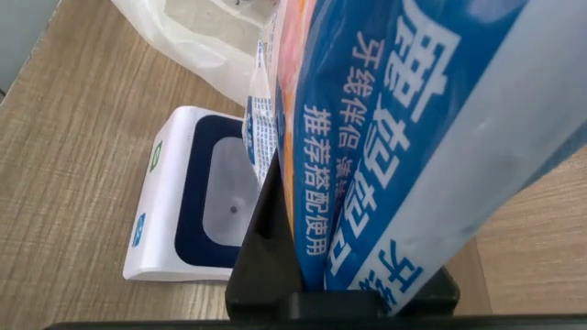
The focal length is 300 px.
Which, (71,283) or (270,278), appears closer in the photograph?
(270,278)

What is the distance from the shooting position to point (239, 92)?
0.679ft

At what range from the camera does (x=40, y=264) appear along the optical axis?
5.89 inches

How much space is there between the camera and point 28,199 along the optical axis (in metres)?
0.16

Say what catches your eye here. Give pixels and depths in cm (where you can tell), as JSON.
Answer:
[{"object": "scanner", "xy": [198, 211], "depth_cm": 14.5}, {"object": "packet", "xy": [413, 137]}]

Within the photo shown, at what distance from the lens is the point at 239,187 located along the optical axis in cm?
16.0

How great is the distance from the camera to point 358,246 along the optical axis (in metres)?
0.06

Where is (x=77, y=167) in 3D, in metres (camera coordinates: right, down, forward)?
(-0.125, 0.002, 0.173)

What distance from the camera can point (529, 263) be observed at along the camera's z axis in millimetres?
335

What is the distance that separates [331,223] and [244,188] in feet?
0.33

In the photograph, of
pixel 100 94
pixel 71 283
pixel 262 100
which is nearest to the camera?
pixel 262 100

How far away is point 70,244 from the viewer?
6.26 inches

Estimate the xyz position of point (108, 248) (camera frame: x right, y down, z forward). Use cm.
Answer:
(-10.3, 4.8, 16.7)

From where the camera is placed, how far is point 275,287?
0.221 ft

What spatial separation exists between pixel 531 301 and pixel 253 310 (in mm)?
391

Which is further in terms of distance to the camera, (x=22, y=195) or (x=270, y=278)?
(x=22, y=195)

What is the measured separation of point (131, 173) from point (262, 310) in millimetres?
158

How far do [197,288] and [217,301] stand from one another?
0.01 metres
